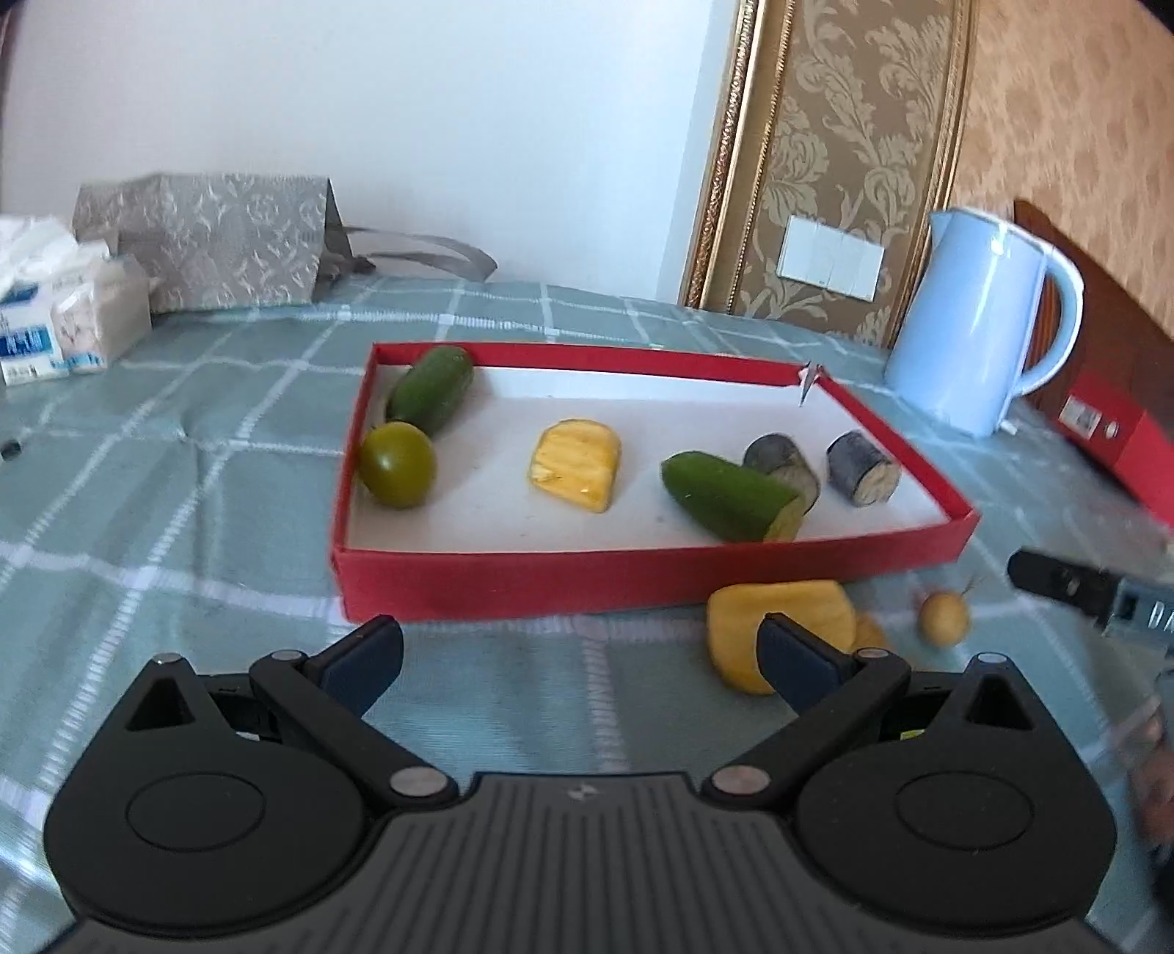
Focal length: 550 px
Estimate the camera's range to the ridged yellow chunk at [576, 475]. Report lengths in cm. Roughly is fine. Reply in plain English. The estimated depth of the ridged yellow chunk at [576, 475] from the camera is 24 centimeters.
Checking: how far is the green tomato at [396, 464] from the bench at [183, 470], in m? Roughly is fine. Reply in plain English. The distance of the green tomato at [396, 464] from the bench at [183, 470] is about 0.13 meters.
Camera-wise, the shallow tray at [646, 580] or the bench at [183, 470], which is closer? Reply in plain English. The shallow tray at [646, 580] and the bench at [183, 470] differ in depth, and the closer of them is the shallow tray.
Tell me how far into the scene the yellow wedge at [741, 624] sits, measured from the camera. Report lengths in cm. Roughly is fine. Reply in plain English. The yellow wedge at [741, 624] has a depth from the camera of 18 centimeters.
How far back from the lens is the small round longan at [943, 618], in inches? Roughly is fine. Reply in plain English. The depth of the small round longan at [943, 618] is 8 inches.
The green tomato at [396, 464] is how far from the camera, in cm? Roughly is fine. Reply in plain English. The estimated depth of the green tomato at [396, 464] from the camera is 21 centimeters.
